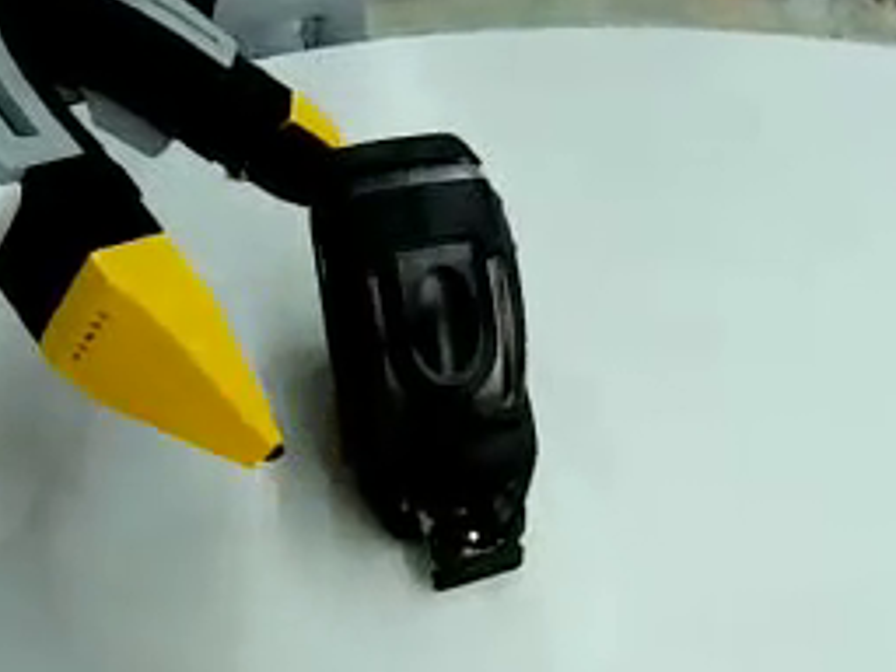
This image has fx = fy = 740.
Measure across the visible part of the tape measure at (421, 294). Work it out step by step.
Actual span ~ 11.5 cm
Edges: (400, 137), (461, 585)
Span in pixels = sqrt((461 - 400)**2 + (585 - 137)**2) = 452 px
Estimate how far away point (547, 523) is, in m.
0.20
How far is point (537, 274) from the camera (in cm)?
28.3
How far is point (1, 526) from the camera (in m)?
0.19
